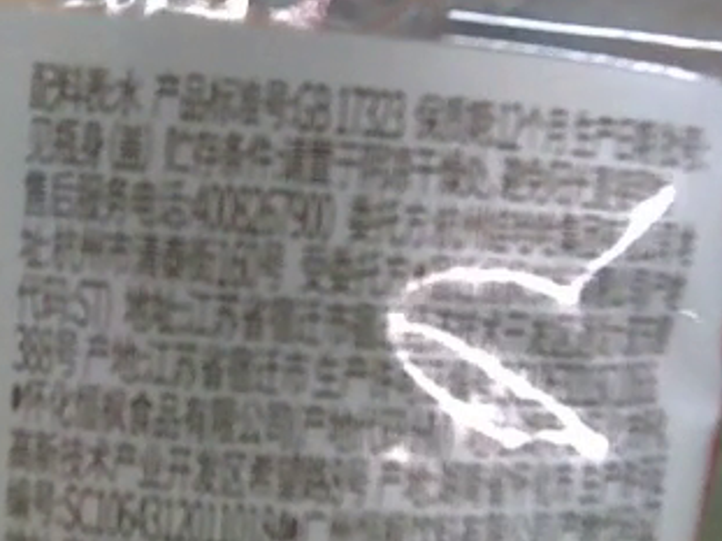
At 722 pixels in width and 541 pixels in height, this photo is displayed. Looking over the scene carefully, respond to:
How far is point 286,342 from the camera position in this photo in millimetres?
50

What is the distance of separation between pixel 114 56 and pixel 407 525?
3.0 centimetres

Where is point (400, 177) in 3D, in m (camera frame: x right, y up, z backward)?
(0.002, 0.005, -0.050)

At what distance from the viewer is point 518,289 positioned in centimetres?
5.4

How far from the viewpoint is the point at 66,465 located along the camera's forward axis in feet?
0.159

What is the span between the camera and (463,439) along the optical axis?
0.053m

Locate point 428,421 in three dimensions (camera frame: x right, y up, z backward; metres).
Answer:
(0.003, -0.008, -0.052)

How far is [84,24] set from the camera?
0.152 ft

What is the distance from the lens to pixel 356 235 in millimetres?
50

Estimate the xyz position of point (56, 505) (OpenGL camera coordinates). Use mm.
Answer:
(-17, -13, -49)

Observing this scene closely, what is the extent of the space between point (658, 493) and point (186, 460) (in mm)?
28

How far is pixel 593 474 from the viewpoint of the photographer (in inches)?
2.18

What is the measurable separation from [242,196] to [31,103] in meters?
0.013

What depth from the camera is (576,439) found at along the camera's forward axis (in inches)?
2.18

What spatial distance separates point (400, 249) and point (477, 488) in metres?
0.014

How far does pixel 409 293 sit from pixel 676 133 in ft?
0.061

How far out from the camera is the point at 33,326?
0.048 meters
